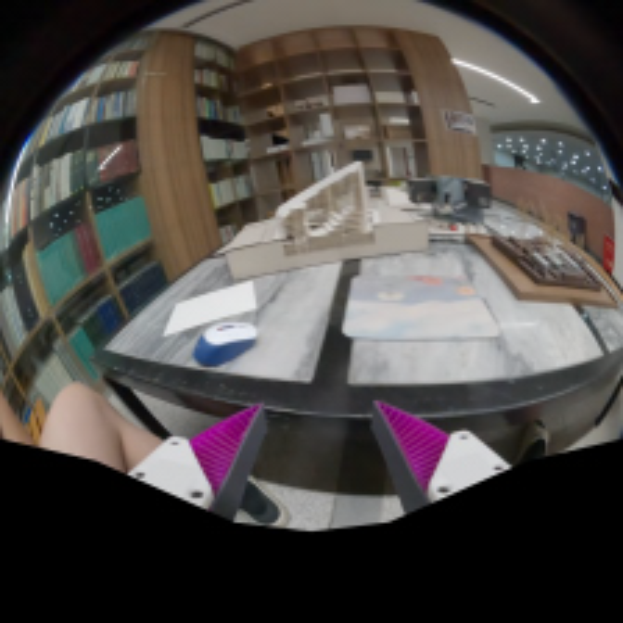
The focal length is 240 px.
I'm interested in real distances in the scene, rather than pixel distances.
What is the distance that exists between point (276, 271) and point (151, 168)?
1501 millimetres

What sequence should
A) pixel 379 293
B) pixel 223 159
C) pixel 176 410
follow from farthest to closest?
1. pixel 223 159
2. pixel 176 410
3. pixel 379 293

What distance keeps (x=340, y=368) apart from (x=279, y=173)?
4.128 metres

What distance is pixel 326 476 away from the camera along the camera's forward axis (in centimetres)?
54.1

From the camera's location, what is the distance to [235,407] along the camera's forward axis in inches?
10.99

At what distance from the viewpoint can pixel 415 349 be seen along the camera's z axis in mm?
307

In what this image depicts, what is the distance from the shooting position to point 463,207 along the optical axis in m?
0.702

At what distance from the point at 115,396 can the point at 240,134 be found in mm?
3265

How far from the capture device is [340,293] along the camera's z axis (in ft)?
1.558

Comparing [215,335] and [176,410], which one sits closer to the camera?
[215,335]

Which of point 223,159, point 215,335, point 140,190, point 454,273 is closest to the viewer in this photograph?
point 215,335

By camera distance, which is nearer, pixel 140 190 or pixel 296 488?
pixel 296 488

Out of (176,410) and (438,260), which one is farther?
(176,410)

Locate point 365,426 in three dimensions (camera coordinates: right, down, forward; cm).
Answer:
(5.8, 12.6, 24.0)

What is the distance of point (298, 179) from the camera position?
272.8 centimetres

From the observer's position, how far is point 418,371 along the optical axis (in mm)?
273

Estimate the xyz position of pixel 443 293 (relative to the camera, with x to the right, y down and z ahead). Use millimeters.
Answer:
(251, -34, 417)

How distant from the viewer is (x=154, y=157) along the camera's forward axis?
1.184m

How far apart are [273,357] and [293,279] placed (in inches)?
10.42

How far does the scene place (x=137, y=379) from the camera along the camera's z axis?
1.100 feet

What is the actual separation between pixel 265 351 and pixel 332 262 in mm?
348

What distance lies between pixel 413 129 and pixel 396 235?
311.8 cm

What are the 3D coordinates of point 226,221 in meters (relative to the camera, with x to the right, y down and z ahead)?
(-0.963, -1.016, 2.502)
